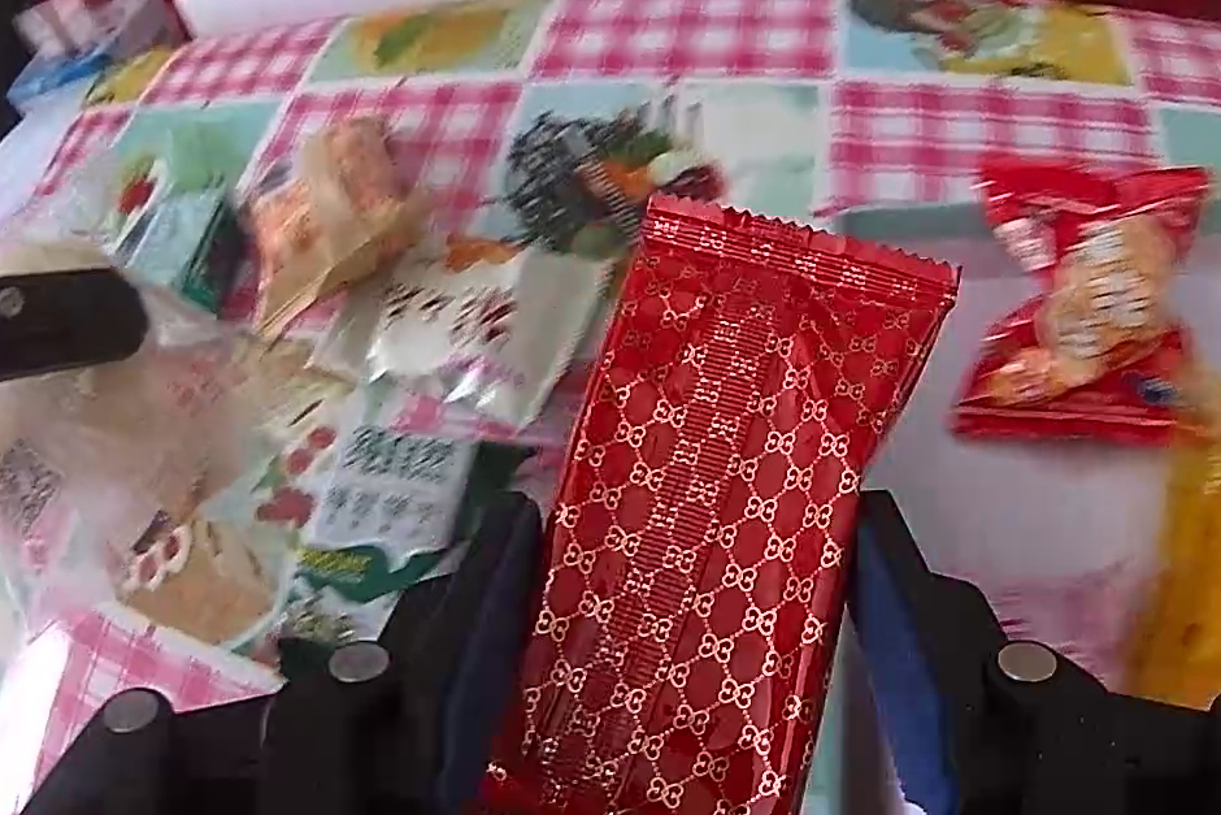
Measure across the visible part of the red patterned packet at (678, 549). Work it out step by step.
Actual size ≈ 4.4 cm
Endpoints: (552, 514), (842, 596)
Apparent size = sqrt((842 - 552)^2 + (596 - 514)^2) = 301 px
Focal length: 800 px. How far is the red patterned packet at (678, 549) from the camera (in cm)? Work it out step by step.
Distance = focal length * actual size / apparent size = 800 * 4.4 / 301 = 11.7 cm
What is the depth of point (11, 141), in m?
0.43
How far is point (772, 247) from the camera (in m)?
0.14
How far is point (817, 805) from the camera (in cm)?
15.3
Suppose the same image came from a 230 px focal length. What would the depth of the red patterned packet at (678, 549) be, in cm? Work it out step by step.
Distance = focal length * actual size / apparent size = 230 * 4.4 / 301 = 3.4 cm
